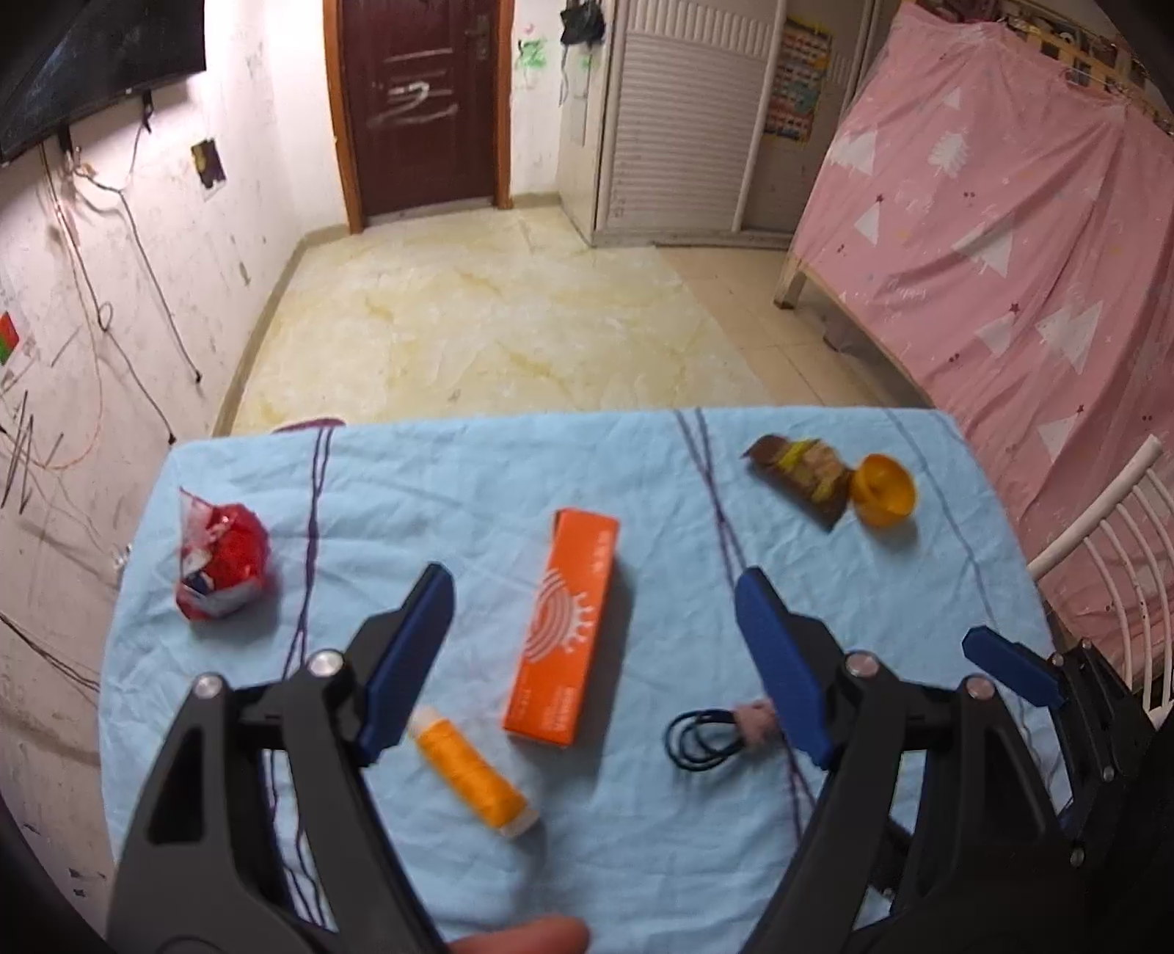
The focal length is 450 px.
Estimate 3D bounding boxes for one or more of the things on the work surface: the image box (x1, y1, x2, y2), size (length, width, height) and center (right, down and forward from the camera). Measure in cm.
1. brown snack packet: [744, 435, 852, 531], [6.2, 3.6, 1.5], [11.8, -0.2, 22.5] cm

